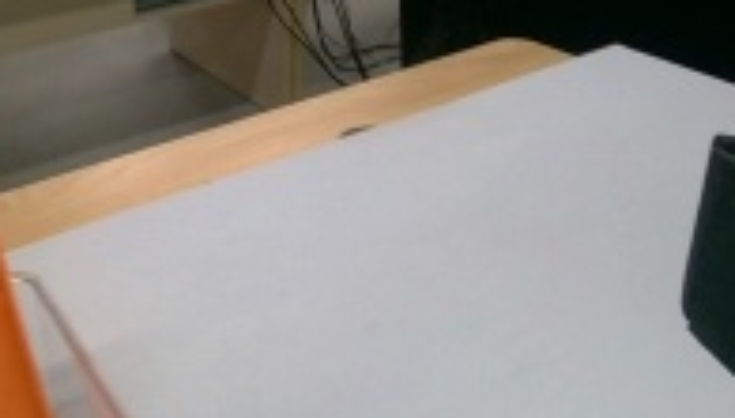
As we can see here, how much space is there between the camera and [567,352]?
400mm

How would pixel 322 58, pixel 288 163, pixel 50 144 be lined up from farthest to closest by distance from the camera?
pixel 322 58, pixel 50 144, pixel 288 163

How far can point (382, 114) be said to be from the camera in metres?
0.638

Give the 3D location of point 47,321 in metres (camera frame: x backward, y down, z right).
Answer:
(-0.289, 0.042, -0.117)

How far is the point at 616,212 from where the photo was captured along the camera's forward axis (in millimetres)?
504

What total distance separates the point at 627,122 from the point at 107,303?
38.1 centimetres

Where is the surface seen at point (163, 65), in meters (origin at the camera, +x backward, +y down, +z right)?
(-2.193, -0.397, -0.565)

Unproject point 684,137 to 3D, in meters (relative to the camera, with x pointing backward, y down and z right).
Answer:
(-0.586, -0.050, 0.205)

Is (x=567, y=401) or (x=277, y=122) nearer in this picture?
(x=567, y=401)

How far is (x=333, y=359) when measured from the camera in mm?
382

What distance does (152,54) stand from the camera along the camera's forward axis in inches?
88.78

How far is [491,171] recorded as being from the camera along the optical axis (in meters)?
0.533

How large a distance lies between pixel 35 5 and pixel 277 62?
2.118 feet

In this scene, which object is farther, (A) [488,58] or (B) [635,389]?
(A) [488,58]

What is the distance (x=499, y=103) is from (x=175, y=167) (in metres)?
0.240

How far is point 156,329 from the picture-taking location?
0.386 metres

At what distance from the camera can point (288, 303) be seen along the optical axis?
0.410 metres

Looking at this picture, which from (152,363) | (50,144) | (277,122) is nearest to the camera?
(152,363)

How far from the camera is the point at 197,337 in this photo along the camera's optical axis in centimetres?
38.5

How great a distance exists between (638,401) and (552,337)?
45 millimetres

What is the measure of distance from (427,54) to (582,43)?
305 millimetres

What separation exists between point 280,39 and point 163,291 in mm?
1547

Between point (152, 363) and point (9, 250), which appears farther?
point (9, 250)
